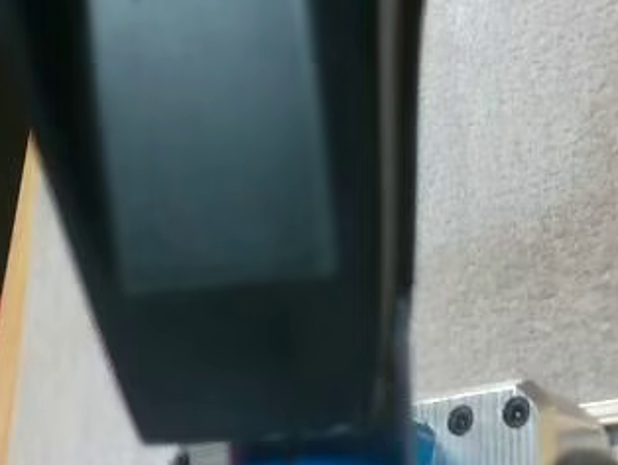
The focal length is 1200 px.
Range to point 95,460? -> Maybe 64 centimeters.
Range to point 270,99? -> Maybe 8 centimeters.
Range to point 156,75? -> Maybe 8 centimeters.
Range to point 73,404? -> Maybe 67 centimeters.
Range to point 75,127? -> Maybe 8 centimeters.
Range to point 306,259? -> Maybe 9 centimeters.
